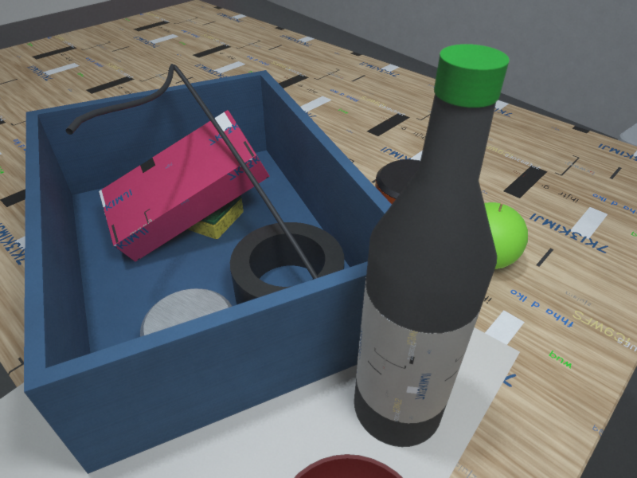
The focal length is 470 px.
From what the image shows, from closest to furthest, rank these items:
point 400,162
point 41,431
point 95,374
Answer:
point 95,374
point 41,431
point 400,162

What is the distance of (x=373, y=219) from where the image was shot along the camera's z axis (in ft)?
1.44

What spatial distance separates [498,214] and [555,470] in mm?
243

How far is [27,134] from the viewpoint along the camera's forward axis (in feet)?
1.70

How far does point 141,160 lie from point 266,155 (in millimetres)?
176

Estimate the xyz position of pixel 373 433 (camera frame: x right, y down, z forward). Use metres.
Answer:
(0.045, 0.159, 0.385)

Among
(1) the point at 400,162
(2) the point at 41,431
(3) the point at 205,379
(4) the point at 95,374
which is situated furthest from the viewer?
(1) the point at 400,162

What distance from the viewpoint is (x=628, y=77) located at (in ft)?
7.86

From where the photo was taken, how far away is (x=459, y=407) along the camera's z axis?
409 mm

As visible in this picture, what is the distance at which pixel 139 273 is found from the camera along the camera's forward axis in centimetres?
52.3

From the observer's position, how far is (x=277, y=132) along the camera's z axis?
641mm

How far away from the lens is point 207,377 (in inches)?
13.98

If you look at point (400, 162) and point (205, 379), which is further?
point (400, 162)

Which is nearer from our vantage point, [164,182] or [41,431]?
[41,431]

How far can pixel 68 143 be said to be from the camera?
58.8cm

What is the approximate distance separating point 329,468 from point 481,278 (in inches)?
7.39

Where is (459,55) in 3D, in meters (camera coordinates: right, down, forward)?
(0.063, -0.082, 0.211)

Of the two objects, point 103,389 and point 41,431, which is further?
point 41,431

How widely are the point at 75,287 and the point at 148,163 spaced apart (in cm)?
16.5

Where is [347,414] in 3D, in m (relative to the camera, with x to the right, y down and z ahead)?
(0.025, 0.150, 0.403)

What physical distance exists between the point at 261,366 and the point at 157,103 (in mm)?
391

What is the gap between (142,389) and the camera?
33.2cm

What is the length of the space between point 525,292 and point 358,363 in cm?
24.2
